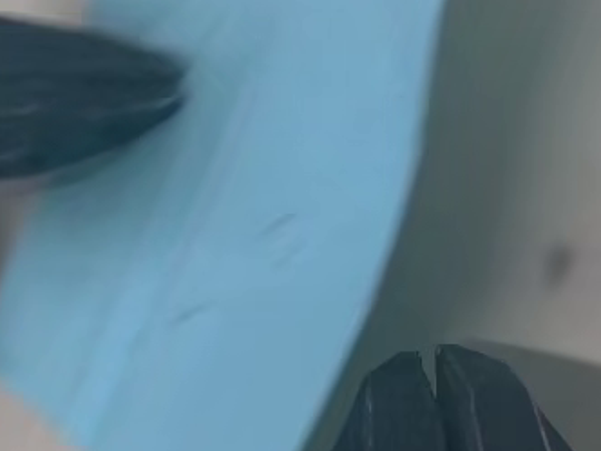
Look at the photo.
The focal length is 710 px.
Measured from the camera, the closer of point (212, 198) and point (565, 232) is point (565, 232).
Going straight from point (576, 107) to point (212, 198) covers 7.6cm.
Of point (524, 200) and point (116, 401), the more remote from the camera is point (116, 401).
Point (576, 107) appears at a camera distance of 9.4cm.
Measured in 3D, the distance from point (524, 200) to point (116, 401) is 9.8cm.
